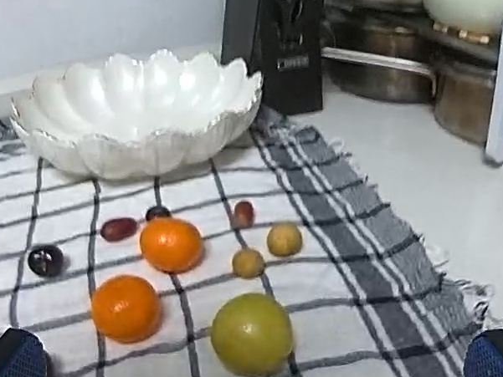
Prompt: If the right half of the photo were blacked out, could you still see the part of the white scalloped bowl at (124, 119)?
Response: Yes

Prompt: Is a small leftward camera yaw a good way to centre the white scalloped bowl at (124, 119)?
Response: Yes

